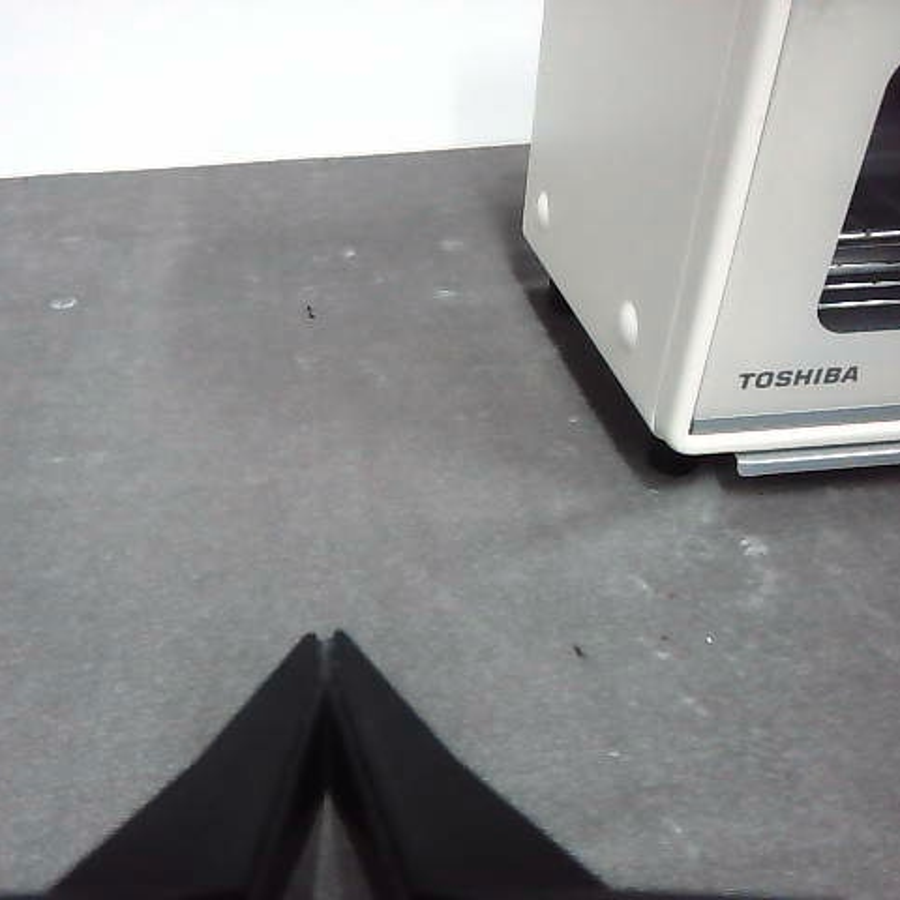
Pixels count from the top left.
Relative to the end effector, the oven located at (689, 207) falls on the right.
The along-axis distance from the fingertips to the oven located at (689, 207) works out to 17.5 centimetres.
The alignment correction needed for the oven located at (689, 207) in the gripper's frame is 11.3 centimetres right and 4.9 centimetres up.
